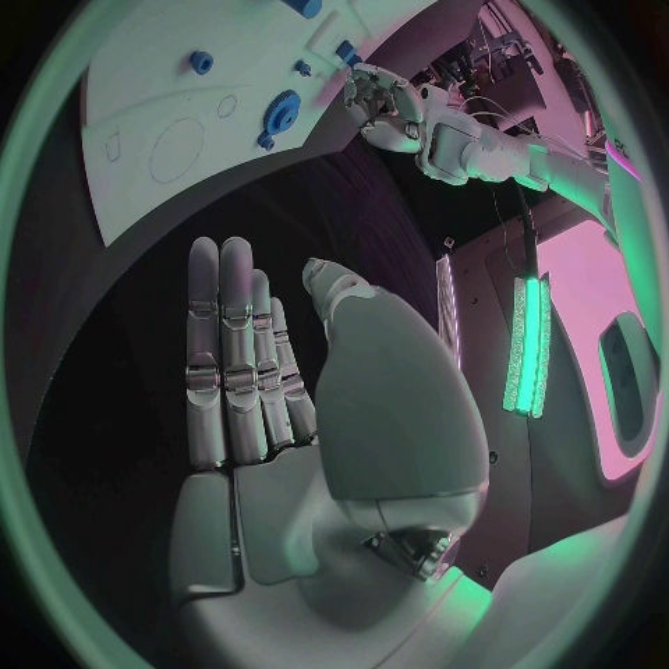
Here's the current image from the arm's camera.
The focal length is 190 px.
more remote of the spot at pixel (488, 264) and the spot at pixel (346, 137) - the spot at pixel (488, 264)
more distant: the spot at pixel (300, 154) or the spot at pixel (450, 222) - the spot at pixel (450, 222)
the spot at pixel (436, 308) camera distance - 7 feet
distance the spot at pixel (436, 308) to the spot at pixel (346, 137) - 7 feet
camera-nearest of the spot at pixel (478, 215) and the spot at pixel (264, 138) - the spot at pixel (264, 138)
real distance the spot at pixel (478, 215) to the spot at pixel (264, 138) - 10 feet
